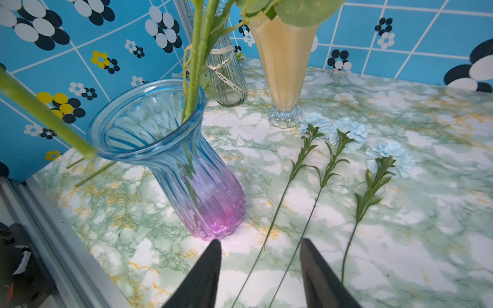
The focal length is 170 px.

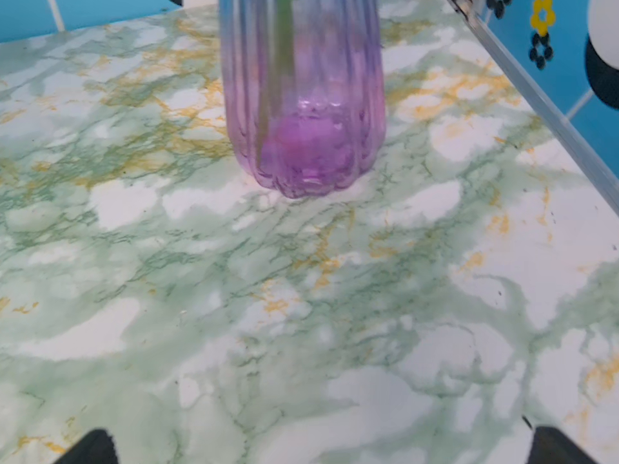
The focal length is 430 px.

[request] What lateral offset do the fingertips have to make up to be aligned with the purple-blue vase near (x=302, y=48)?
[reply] left: 0.7 cm
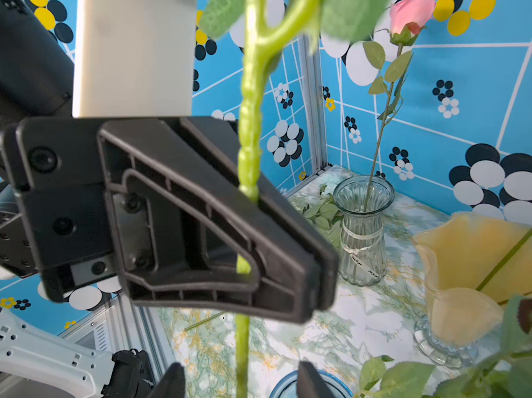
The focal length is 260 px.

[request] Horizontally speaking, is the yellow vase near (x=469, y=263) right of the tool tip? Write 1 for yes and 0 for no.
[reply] 1
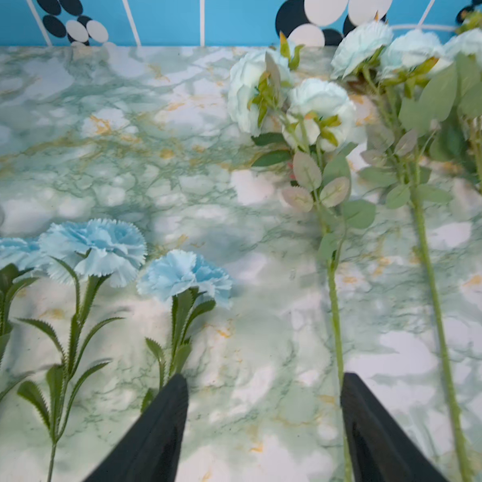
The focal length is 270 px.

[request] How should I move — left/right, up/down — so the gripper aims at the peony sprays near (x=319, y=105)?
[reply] right: 6.0 cm, up: 7.6 cm
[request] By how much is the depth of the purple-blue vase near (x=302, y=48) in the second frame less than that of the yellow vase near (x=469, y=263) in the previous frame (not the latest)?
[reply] 13.7 cm
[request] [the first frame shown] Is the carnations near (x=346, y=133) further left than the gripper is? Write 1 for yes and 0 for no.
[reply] 0
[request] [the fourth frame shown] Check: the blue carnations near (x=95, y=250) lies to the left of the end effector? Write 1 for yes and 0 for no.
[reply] 1
